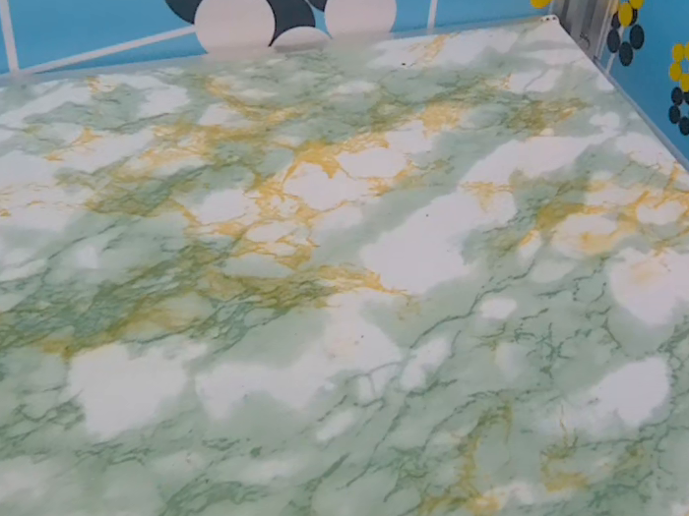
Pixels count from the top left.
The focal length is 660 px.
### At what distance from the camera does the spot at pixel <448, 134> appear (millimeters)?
~378 mm

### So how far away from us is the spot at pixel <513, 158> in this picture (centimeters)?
~36.5 cm

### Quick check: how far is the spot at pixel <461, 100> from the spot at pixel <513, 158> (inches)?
~2.2 in

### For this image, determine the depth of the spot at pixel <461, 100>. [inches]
~15.7 in

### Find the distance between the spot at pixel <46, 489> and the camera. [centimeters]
~25.0 cm

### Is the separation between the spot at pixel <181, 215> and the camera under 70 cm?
Yes

